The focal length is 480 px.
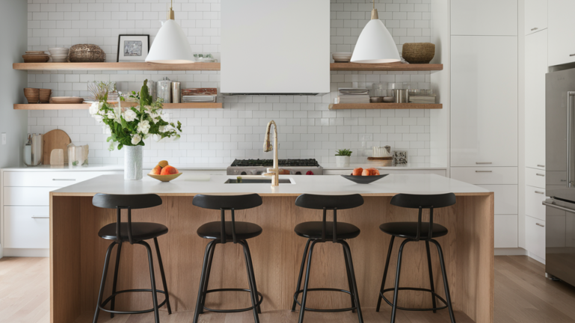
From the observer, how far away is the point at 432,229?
294 centimetres

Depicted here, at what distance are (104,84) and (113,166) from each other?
3.10ft

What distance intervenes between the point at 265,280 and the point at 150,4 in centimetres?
346

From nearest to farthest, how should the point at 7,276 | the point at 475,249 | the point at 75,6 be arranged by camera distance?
the point at 475,249 < the point at 7,276 < the point at 75,6

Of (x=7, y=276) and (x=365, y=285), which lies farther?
(x=7, y=276)

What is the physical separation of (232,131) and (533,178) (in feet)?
10.2

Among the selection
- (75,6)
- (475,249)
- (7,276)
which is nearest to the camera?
(475,249)

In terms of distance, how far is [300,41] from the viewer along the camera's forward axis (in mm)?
4799

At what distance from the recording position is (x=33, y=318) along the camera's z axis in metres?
3.23

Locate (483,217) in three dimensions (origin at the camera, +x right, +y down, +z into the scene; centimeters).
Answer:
(123, 35, 304)

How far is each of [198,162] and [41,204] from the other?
1.64 metres

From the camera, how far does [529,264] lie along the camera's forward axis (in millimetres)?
4600

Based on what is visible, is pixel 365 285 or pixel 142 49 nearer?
pixel 365 285

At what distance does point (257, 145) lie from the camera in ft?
17.7

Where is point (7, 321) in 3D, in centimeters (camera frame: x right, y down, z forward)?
(-185, 106, 318)

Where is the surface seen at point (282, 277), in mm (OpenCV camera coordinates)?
(-37, 801, 3337)

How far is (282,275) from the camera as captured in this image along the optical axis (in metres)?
3.33

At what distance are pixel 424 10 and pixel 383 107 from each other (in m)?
1.25

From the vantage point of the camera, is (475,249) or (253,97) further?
(253,97)

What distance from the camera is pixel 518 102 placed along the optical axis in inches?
191

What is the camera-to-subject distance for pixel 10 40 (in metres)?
4.87

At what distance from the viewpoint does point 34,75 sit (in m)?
5.27

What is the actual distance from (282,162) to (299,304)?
193 cm
